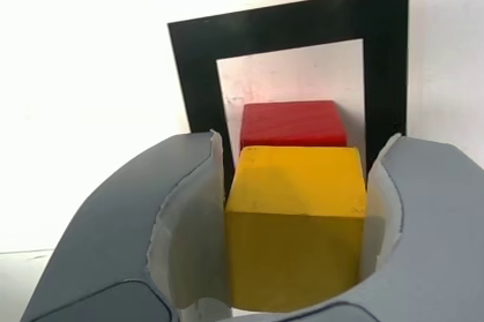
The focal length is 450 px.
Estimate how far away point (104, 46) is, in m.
0.197
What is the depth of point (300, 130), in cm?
16.5
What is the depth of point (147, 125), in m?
0.213
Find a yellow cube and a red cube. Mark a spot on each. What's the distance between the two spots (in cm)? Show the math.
Yellow cube: at (287, 247), depth ≈ 12.2 cm
Red cube: at (299, 122), depth ≈ 17.4 cm
Difference in the image plane ≈ 4.2 cm
Depth difference = 17.4 − 12.2 = 5.2 cm
Distance = √(difference in the image plane² + depth difference²) = √(4.2² + 5.2²) = 6.7 cm
